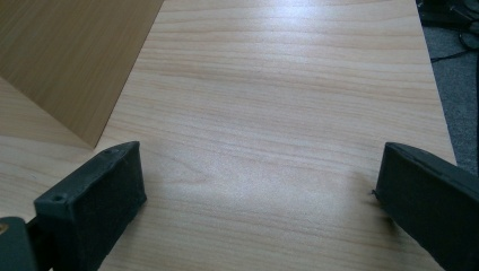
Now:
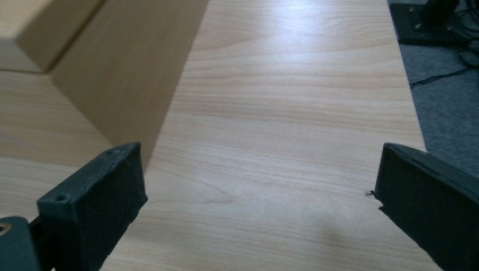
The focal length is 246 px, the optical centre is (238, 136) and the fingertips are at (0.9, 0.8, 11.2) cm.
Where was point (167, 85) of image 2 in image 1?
[133, 41]
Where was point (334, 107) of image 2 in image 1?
[337, 70]
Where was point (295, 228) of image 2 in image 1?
[283, 216]
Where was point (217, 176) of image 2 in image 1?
[188, 150]
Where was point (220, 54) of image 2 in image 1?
[201, 5]
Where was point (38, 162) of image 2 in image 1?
out of view
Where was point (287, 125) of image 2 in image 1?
[278, 90]
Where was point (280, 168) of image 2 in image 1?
[268, 142]
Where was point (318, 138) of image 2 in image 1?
[315, 106]
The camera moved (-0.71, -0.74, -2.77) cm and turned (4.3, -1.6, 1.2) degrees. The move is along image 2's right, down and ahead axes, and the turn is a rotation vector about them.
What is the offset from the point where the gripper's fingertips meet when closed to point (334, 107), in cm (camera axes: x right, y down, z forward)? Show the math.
Same point in image 1: (337, 70)
Lens distortion: small
With the camera's turn undone = (337, 70) rotated by (-4.3, 1.6, -1.2) degrees = (342, 87)
Parallax in y = 87 - 107 = -20 px
Pixels from centre = 87 - 136 = -49 px
Depth = (focal length * move down - pixels from centre * move ahead) / parallax = (246 * (-0.74) - (-49) * (-2.77)) / (-20) = (-182.04 - 135.73) / (-20) = -317.77 / (-20) = 15.9 cm
Right of the camera = (x - centre x) * depth / focal length = (334 - 238) * 15.9 / 246 = 6.2 cm
Down from the camera = (y - centre y) * depth / focal length = (107 - 136) * 15.9 / 246 = -1.9 cm
From the fingertips = (right, down, depth) - fingertips = (6.2, -1.9, 15.9) - (0.9, 0.8, 11.2) = (5.3, -2.7, 4.7) cm
Would the fingertips close on that exact spot? no
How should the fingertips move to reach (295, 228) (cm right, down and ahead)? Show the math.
Same point in image 1: (283, 216)
Lens distortion: small
With the camera's turn undone = (283, 216) rotated by (-4.3, 1.6, -1.2) degrees = (293, 236)
Parallax in y = 236 - 228 = 8 px, too small to triangulate
Depth ≈ 11.9 cm
Right of the camera = (x - centre x) * depth / focal length = (295 - 238) * 11.9 / 246 = 2.8 cm
Down from the camera = (y - centre y) * depth / focal length = (228 - 136) * 11.9 / 246 = 4.5 cm
From the fingertips = (right, down, depth) - fingertips = (2.8, 4.5, 11.9) - (0.9, 0.8, 11.2) = (1.9, 3.7, 0.7) cm
Would the fingertips close on that exact spot? no
